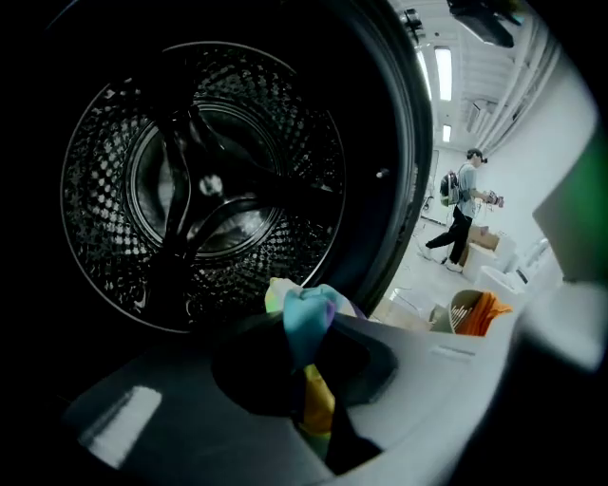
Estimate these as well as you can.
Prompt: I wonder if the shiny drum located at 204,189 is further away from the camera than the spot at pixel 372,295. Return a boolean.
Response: True

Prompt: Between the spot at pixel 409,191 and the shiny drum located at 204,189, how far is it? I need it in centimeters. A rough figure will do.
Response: 53cm.

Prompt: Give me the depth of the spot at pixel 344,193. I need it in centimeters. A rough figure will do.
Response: 22cm.

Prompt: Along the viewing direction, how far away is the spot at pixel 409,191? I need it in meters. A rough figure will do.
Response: 0.16m.

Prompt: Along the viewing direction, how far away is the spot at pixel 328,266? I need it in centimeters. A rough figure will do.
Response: 24cm.

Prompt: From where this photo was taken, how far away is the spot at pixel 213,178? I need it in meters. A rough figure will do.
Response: 0.40m.

